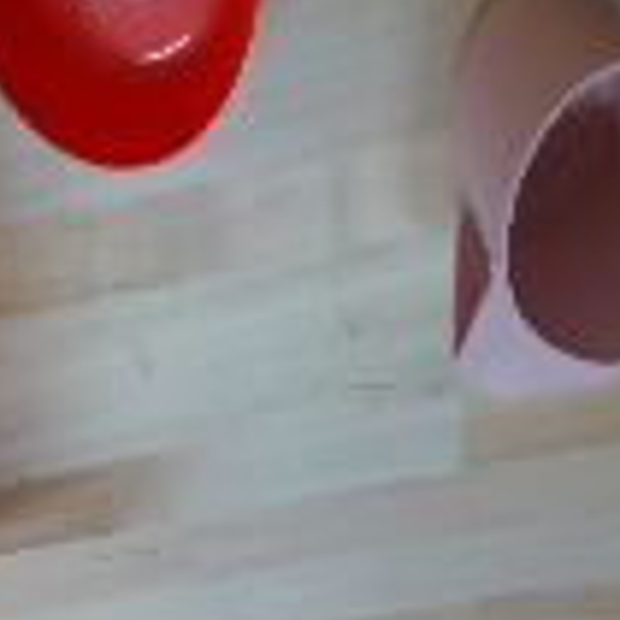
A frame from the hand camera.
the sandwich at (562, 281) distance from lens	No sandwich in this image.
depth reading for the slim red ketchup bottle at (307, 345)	Can't see any slim red ketchup bottle.
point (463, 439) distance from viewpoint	37.9 centimetres.
